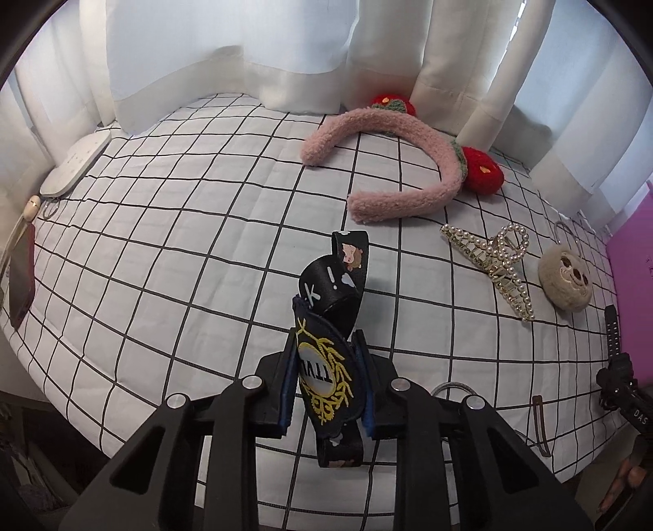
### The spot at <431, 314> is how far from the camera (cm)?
17 cm.

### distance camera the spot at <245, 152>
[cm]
23 cm.

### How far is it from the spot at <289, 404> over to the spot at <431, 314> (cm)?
13 cm.

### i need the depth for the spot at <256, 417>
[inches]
3 in.

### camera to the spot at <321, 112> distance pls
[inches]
11 in.

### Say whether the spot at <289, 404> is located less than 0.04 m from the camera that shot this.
Nope.

